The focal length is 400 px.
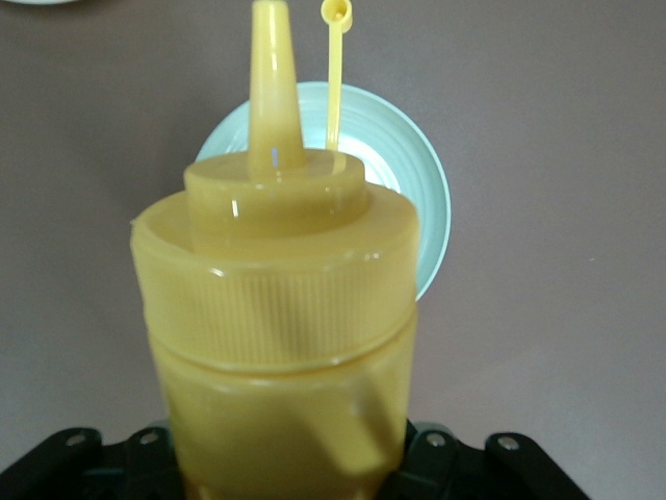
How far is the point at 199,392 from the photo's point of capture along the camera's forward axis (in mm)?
67

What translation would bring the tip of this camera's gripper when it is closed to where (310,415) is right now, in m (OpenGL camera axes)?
(0.006, 0.031, 0.094)

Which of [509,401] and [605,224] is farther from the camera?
[509,401]

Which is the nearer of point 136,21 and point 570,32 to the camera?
point 136,21

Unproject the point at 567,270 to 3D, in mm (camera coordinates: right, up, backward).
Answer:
(204, -16, -352)

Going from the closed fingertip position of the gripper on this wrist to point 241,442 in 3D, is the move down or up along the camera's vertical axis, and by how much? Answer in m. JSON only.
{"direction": "up", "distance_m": 0.026}

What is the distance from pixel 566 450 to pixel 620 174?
0.27 meters

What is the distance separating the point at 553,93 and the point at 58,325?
1.464 feet

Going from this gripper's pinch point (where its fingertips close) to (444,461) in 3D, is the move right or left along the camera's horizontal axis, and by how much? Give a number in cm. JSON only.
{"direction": "right", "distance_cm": 3.8}

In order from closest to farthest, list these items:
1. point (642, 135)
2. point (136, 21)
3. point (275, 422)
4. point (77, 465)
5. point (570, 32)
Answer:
point (275, 422), point (77, 465), point (136, 21), point (570, 32), point (642, 135)

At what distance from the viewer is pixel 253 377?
0.218ft

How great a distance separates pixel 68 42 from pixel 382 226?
0.862 ft

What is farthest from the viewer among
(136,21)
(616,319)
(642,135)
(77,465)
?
(616,319)

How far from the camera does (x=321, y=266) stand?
0.217 ft

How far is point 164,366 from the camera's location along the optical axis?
70 millimetres

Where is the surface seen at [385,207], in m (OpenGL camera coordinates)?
(0.033, 0.029, -0.264)

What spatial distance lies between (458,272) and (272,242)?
0.30 meters

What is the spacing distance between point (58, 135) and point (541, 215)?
0.39 metres

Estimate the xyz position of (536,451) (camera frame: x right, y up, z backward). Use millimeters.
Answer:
(49, -49, -98)

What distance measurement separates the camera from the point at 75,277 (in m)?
0.33

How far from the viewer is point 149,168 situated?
0.31m

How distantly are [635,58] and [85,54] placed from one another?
417 millimetres

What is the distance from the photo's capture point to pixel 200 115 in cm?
30.2

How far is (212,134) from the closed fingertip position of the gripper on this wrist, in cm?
19.9

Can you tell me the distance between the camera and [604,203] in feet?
1.12

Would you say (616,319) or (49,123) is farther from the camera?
(616,319)

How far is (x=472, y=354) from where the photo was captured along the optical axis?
0.37 metres
